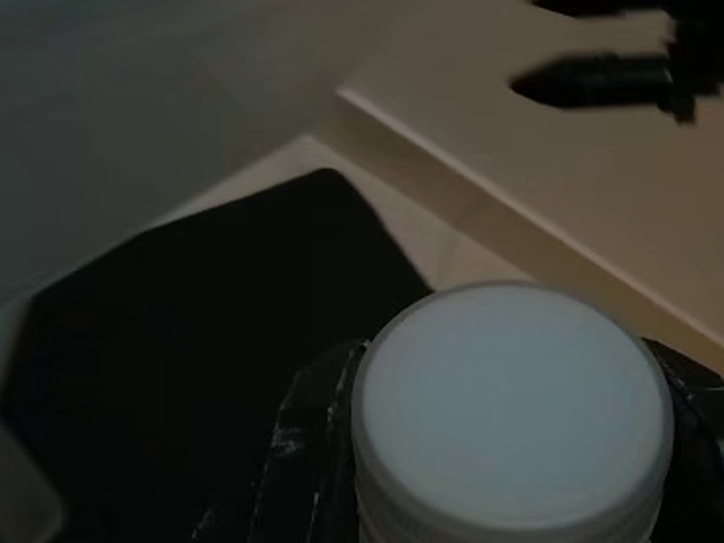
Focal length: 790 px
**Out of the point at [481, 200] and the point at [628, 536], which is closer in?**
Going with the point at [628, 536].

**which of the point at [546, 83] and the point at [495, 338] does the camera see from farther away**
The point at [546, 83], it's more distant.

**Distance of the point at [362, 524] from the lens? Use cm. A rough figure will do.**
About 9 centimeters from the camera.

